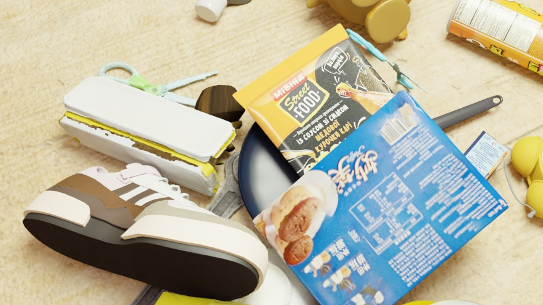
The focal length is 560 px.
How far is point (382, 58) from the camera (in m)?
0.69
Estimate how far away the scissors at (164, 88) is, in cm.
73.0
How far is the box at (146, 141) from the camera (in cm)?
66.7
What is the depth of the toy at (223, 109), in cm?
69.0
